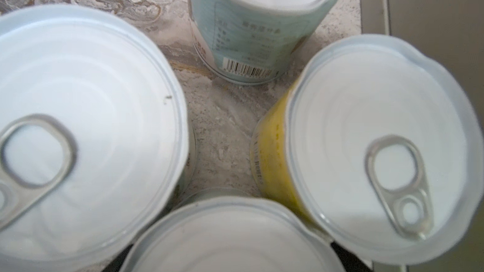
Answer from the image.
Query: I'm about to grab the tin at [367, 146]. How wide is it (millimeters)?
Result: around 75 millimeters
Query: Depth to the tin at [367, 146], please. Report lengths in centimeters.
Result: around 7 centimeters
